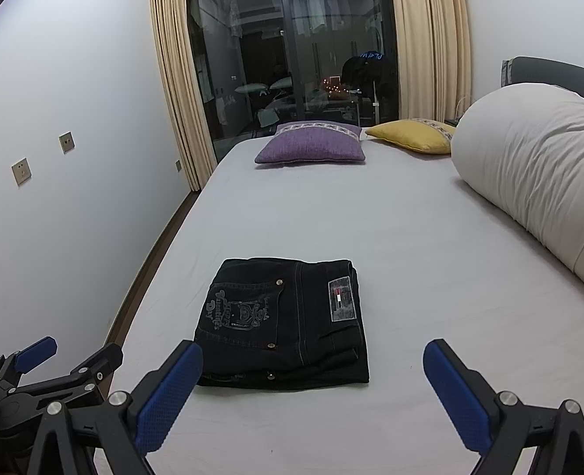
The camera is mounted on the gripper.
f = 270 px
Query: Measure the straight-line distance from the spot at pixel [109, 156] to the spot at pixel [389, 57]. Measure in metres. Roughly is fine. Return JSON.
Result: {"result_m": 2.6}
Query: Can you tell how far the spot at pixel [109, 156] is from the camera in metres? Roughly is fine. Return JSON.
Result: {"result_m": 1.4}
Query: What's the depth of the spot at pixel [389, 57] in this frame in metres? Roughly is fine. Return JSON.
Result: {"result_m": 2.2}
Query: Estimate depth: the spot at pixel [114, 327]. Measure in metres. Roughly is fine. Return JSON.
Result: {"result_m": 1.4}
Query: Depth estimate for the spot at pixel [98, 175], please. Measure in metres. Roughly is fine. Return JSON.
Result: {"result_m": 1.4}
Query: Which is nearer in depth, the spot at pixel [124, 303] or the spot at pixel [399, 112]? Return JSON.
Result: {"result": "spot at pixel [124, 303]"}
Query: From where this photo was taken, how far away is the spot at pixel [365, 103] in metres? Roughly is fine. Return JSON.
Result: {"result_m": 2.6}
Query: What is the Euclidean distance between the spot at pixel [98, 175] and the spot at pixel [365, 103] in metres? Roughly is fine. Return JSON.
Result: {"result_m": 2.6}
